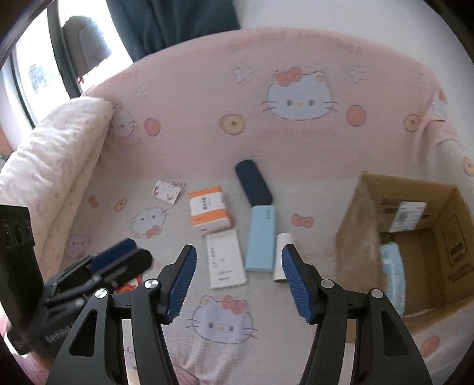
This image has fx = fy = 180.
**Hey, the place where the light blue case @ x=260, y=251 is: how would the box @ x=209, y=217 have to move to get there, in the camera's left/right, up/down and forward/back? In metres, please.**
right: 0.112, down: 0.068, back: 0.050

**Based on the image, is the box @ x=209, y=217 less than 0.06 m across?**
nope

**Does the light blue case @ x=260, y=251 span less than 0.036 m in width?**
nope

